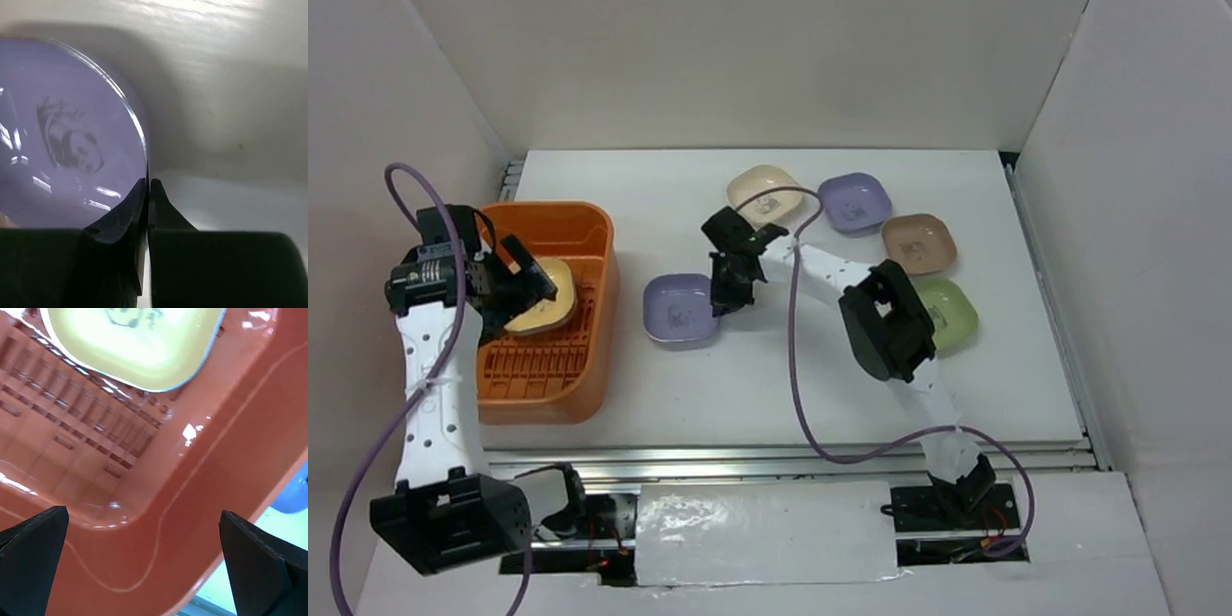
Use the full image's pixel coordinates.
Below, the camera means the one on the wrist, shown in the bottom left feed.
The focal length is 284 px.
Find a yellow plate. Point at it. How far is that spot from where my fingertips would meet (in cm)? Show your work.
Where the fingertips would meet: pixel (141, 513), depth ~ 14.9 cm
Yellow plate: pixel (138, 343), depth ~ 26.5 cm
Ahead = object depth - fingertip depth = 26.5 - 14.9 = 11.6 cm
Right of the fingertips ~ -0.7 cm
Down from the fingertips ~ -14.7 cm
Distance = sqrt(ahead**2 + right**2 + down**2) = sqrt(11.6**2 + (-0.7)**2 + (-14.7)**2) = 18.7 cm
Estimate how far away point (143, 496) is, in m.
0.349
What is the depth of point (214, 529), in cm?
23.8
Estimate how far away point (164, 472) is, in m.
0.344
